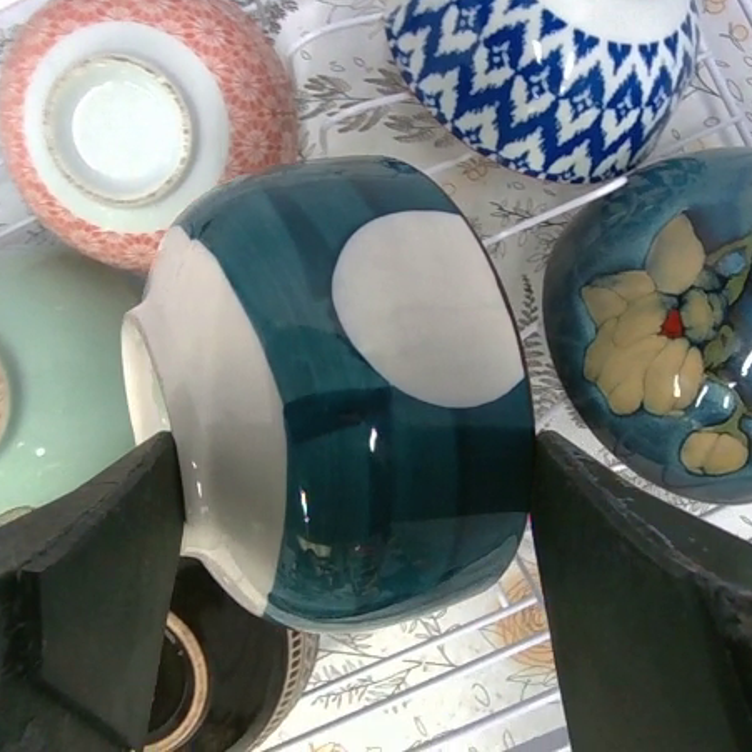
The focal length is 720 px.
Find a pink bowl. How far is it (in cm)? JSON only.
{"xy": [145, 102], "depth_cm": 23.3}
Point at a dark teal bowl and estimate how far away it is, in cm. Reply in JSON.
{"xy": [741, 294], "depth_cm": 19.6}
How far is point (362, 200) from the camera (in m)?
0.140
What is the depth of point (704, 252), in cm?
20.2
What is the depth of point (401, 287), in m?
0.132
